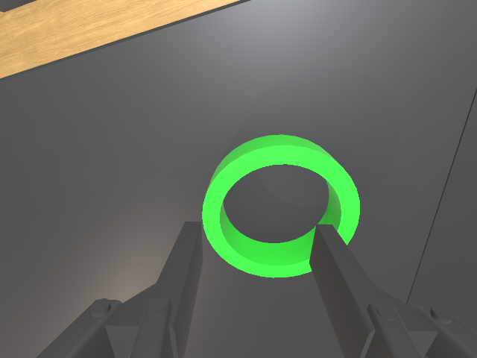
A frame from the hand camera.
the roll of tape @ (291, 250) offset left or right of the fingertips	3.1 cm right
finger alignment to point (220, 36)	1.9 cm left / 9.0 cm up
point (401, 13) lateral offset from jaws	7.5 cm right
left or right from the gripper to point (381, 136)	right
the roll of tape distance along gripper axis	4.9 cm
Fingers up or down in cam image for the roll of tape	down
point (220, 36) along-axis offset from the gripper tips	6.2 cm
